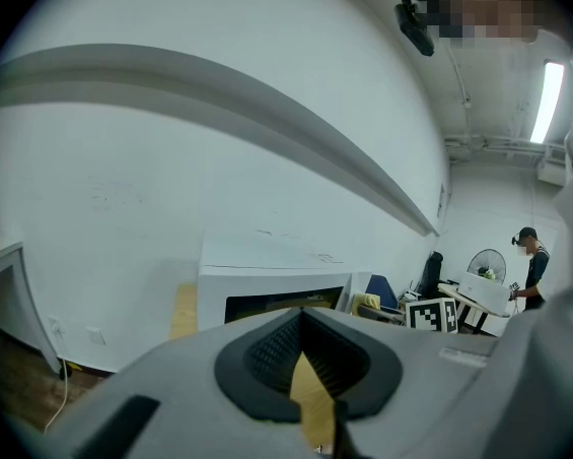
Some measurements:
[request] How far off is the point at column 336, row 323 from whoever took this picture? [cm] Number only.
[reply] 8.1
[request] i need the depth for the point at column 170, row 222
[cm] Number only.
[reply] 49.1
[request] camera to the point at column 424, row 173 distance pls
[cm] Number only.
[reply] 113.4
